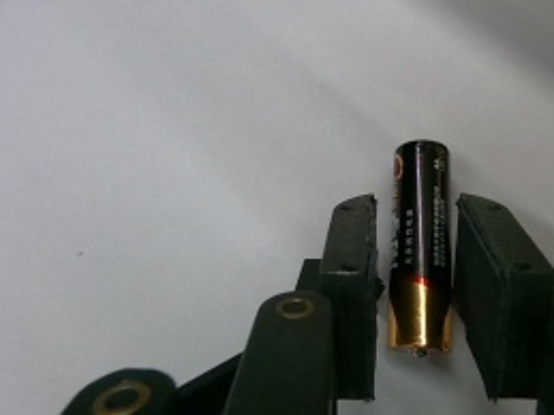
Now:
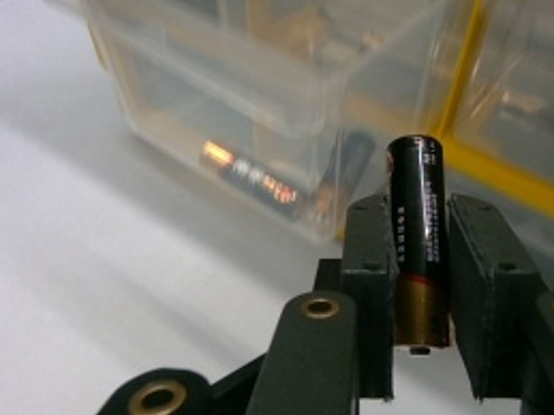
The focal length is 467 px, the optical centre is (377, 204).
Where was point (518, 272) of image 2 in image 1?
on the gripper
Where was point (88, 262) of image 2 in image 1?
[259, 51]
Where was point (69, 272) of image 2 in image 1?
[223, 69]
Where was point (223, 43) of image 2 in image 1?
out of view
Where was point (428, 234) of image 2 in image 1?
moved
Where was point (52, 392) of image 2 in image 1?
[208, 336]
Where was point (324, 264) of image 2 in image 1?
on the gripper
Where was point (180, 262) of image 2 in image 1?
[447, 69]
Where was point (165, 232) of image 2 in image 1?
[406, 1]
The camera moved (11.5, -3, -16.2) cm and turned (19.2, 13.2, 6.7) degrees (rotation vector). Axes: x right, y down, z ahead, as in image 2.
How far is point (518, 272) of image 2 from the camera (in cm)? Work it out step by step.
In image 1: it moves with the camera, so can't triangulate
Estimated depth ~ 7.3 cm
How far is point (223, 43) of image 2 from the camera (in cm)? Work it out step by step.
In image 1: out of view, so can't triangulate
Estimated depth ~ 12.8 cm
